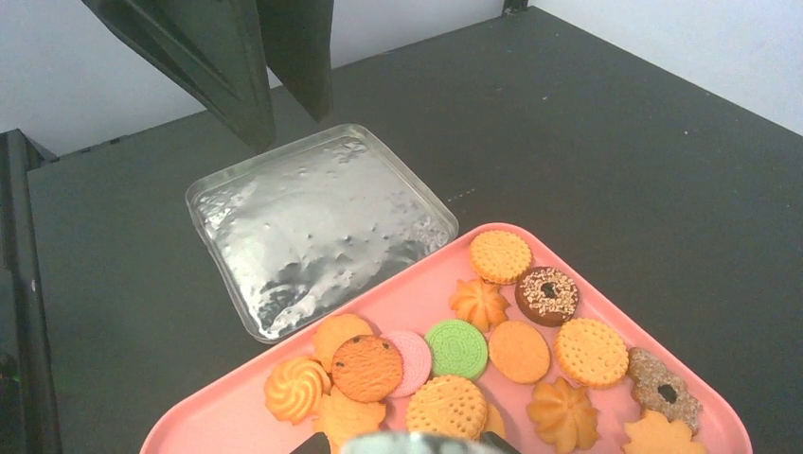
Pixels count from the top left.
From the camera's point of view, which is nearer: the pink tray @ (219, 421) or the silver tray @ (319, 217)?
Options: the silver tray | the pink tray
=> the pink tray
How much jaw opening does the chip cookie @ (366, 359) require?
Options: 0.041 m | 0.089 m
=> 0.041 m
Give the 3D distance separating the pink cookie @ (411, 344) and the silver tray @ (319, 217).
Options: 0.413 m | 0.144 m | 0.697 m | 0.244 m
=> 0.144 m
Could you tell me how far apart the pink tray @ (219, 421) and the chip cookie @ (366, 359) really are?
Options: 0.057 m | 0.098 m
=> 0.098 m
